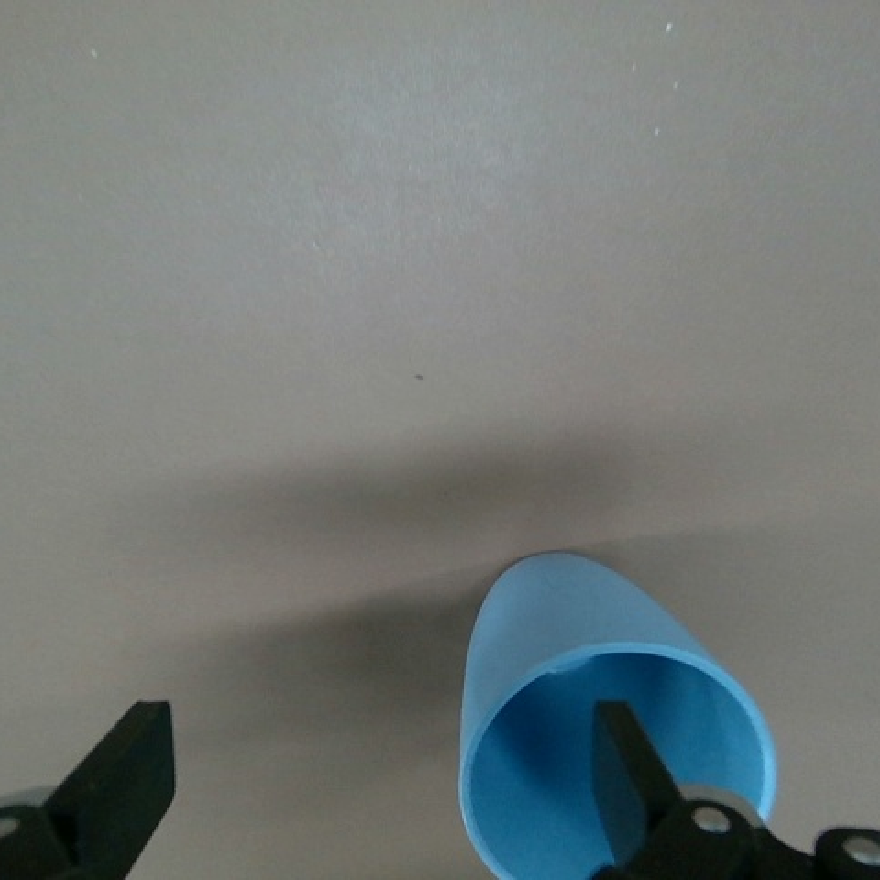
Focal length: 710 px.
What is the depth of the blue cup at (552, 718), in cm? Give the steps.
Actual size: about 6.6 cm
Edges: (461, 750), (716, 663)
Apparent size = sqrt((716 - 461)^2 + (750 - 663)^2) = 269 px
Distance = focal length * actual size / apparent size = 710 * 6.6 / 269 = 17.4 cm
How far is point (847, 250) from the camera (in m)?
0.244
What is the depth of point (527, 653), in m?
0.182
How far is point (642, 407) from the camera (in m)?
0.255
